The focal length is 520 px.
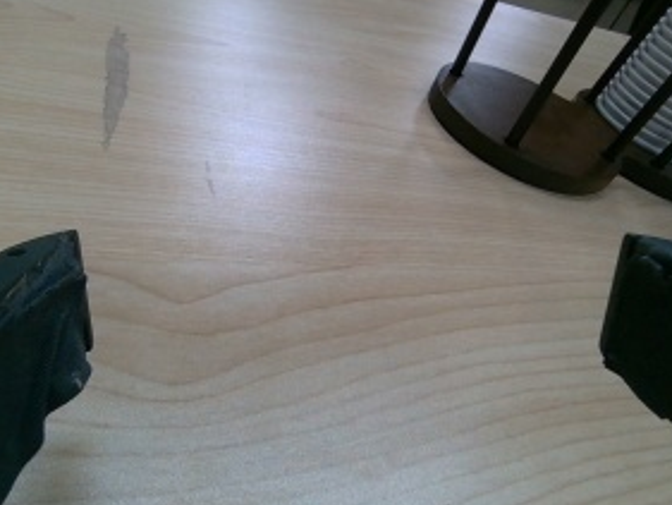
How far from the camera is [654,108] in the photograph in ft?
0.863

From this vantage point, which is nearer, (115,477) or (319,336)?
(115,477)

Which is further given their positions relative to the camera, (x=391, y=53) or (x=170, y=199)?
(x=391, y=53)

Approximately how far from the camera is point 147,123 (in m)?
0.191

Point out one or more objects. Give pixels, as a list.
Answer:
- dark wire cup holder (517, 125)

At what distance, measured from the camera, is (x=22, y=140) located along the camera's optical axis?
162 mm

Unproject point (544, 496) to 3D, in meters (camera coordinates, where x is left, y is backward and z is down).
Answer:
(-0.054, -0.140, 0.063)

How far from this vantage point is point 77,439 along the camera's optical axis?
10.8 cm

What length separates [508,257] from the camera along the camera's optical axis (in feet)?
0.690

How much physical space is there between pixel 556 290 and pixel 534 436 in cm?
7.1

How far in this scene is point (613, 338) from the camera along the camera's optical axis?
3.65 inches

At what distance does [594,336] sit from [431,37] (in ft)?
0.826

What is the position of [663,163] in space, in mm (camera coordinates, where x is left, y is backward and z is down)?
(-178, -296, -48)

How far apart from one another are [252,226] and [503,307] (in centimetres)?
9.2

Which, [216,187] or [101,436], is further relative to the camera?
[216,187]

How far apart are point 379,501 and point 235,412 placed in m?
0.039

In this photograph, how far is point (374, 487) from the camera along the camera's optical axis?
0.410 ft

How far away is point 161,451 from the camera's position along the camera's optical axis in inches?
4.44
